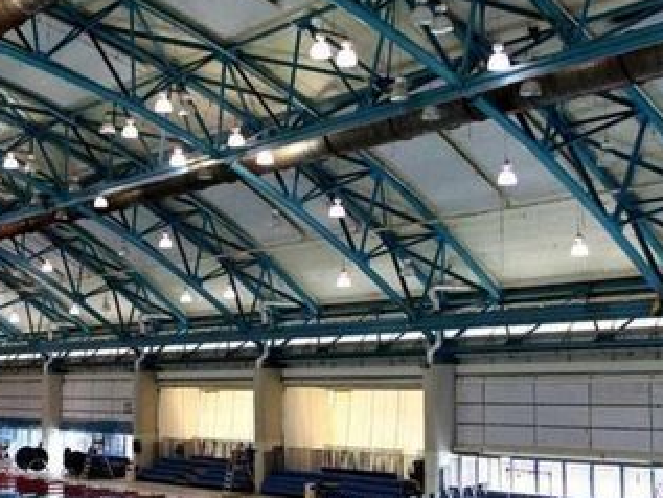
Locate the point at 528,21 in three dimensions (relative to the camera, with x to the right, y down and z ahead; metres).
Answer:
(3.67, -4.29, 21.57)

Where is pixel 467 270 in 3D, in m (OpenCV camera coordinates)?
(3.84, 0.65, 32.14)

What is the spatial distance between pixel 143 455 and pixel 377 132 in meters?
27.6

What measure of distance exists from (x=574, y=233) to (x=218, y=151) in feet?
29.8

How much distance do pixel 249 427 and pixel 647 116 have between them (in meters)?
23.7

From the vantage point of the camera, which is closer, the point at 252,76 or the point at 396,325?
the point at 252,76

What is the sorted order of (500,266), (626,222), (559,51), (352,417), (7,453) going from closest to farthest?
(559,51), (626,222), (500,266), (352,417), (7,453)

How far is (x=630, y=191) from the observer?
83.8 feet

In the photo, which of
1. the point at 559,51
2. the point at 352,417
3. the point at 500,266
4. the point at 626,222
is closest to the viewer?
the point at 559,51

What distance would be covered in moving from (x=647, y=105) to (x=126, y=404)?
31.4 m

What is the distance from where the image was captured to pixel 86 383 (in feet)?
167

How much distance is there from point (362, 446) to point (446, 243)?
10.5 m

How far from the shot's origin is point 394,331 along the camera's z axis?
3406 centimetres

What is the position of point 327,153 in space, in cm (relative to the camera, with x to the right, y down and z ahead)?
(-12, -207, 2419)

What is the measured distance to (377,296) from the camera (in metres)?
35.6

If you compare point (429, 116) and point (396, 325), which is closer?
point (429, 116)

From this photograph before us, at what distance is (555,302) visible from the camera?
99.9 ft

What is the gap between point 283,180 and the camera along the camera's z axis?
99.7ft

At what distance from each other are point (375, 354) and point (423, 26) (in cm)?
1985

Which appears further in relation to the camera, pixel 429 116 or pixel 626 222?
pixel 626 222

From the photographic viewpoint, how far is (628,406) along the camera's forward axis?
30364 millimetres

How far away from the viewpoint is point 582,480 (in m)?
32.5

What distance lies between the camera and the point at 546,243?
29035mm
